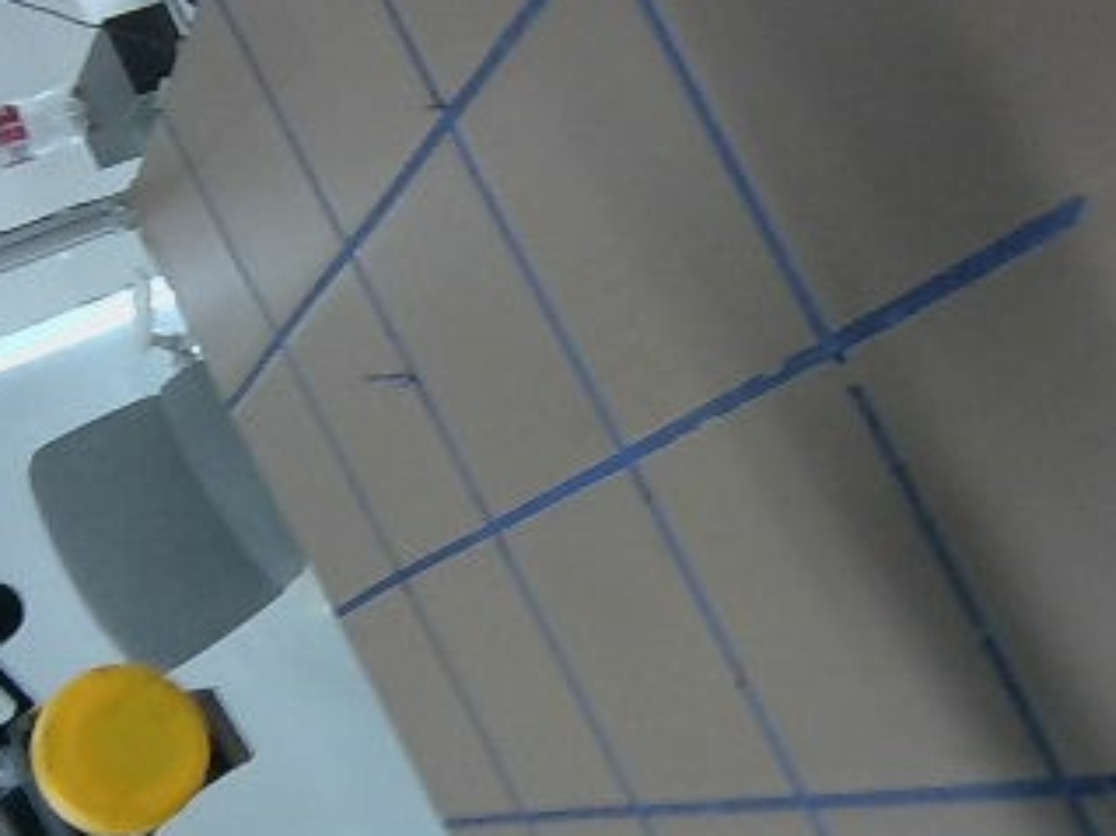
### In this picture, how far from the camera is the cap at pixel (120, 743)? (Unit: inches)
16.1 in

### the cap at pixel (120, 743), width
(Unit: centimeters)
4.5 cm

